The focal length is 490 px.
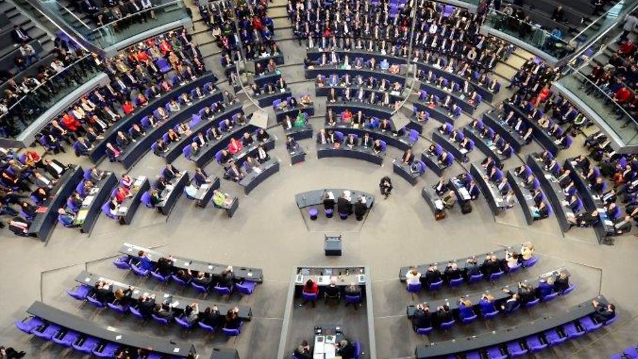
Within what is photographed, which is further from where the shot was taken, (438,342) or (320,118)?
(320,118)

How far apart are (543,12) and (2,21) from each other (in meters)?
22.3

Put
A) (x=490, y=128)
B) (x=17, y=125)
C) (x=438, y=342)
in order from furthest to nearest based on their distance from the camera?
(x=490, y=128) → (x=17, y=125) → (x=438, y=342)

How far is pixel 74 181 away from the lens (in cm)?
1849

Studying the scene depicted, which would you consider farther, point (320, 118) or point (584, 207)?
point (320, 118)

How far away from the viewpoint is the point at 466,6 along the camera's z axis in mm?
22589

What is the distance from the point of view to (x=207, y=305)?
1520 cm

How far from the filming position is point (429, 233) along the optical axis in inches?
683

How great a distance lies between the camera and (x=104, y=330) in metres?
14.1

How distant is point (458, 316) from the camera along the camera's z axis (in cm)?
1457

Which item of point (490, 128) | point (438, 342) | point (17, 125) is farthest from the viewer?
point (490, 128)

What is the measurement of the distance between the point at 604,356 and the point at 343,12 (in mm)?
18625

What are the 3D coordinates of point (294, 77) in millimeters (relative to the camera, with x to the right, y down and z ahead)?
(-1127, -4955, 23722)

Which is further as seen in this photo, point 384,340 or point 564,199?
point 564,199

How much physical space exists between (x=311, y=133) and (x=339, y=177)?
264cm

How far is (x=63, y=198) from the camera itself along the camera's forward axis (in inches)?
711

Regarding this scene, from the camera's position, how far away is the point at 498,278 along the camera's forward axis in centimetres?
1588

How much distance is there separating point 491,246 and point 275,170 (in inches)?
343

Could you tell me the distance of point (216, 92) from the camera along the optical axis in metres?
21.6

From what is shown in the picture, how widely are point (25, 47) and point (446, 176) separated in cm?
1686

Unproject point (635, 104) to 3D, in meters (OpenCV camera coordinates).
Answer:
(11.29, -2.66, 16.95)

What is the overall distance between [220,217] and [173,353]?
568cm

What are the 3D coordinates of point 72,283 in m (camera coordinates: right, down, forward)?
(-7.96, 3.37, 16.12)
